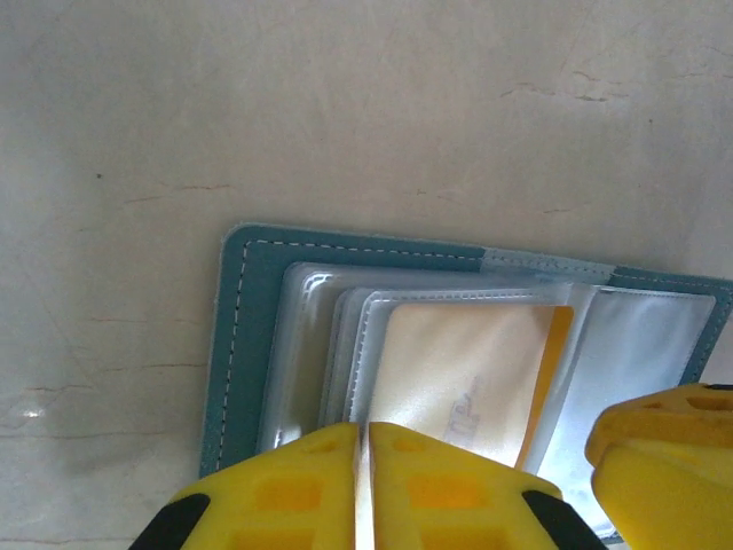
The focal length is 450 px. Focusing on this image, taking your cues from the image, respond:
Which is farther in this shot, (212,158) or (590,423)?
(590,423)

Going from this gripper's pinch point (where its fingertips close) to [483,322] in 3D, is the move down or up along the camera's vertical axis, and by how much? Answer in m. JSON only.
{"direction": "up", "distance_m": 0.024}

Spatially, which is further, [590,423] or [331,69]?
[590,423]

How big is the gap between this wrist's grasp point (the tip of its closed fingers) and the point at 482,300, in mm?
42

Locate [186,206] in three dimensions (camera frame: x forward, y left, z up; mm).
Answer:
(77, 30, 12)

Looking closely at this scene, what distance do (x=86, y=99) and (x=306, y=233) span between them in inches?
1.61

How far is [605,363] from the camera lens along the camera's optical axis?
0.437 feet

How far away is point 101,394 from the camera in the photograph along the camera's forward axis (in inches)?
3.22

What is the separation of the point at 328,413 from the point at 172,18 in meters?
0.08

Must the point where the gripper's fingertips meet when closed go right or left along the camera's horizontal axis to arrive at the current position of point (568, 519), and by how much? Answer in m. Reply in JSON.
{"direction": "right", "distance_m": 0.026}

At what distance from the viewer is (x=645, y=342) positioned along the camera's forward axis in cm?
14.0

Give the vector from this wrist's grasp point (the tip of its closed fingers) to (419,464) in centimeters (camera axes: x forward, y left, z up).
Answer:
(-2.1, -0.9, 0.5)

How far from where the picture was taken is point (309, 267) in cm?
8.7

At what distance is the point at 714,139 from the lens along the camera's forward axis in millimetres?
131

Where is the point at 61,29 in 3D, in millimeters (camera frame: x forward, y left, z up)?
(62, 42, 34)

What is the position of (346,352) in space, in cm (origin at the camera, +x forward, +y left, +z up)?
(9.1, 0.3, -1.5)

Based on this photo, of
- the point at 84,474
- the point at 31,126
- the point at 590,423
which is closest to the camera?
the point at 31,126

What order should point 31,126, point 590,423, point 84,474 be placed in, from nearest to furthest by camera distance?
1. point 31,126
2. point 84,474
3. point 590,423

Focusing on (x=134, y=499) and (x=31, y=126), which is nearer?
(x=31, y=126)

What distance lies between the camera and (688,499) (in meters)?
0.09

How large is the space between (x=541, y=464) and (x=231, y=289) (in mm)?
110

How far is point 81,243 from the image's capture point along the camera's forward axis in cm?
7.2

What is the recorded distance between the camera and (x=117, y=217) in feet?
0.24

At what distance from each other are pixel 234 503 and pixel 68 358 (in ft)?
0.13

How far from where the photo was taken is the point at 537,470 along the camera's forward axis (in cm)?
13.7

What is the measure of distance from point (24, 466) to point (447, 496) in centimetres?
7.5

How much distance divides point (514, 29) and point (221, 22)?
5.9 centimetres
